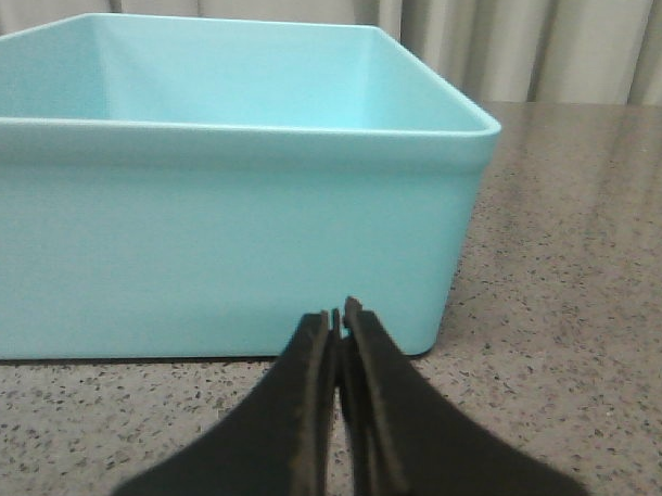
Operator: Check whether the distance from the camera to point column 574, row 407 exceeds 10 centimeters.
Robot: Yes.
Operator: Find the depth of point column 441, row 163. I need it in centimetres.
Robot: About 17.8 centimeters.
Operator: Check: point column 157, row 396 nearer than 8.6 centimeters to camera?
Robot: No.
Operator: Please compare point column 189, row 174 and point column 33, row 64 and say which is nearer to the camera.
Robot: The nearer one is point column 189, row 174.
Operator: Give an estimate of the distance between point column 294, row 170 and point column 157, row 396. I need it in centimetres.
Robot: Looks like 10.2 centimeters.
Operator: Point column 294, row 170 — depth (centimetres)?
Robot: Depth: 17.7 centimeters.
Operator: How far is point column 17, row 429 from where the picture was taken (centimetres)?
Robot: It's 19.2 centimeters away.
